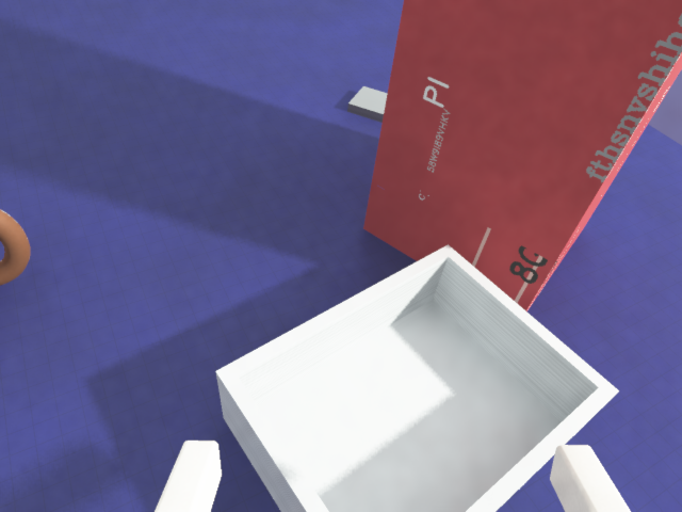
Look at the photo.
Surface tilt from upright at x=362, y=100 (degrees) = 90 deg
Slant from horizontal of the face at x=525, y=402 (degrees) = 0 deg
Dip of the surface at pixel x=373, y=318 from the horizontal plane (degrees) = 90 deg
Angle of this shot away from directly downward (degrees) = 44 deg
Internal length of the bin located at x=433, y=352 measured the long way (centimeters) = 12 centimetres
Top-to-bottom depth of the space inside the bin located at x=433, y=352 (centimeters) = 3 centimetres
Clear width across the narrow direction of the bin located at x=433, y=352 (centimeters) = 9 centimetres
